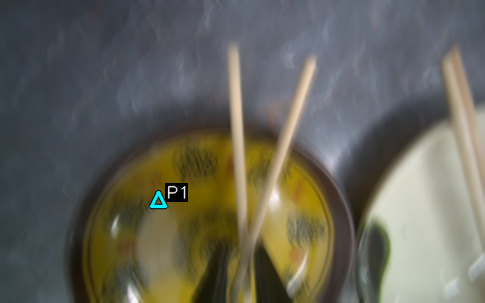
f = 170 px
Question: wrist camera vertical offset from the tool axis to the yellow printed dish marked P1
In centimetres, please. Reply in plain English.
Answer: Just 2.6 cm up.

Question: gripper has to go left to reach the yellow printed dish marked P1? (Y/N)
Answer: Y

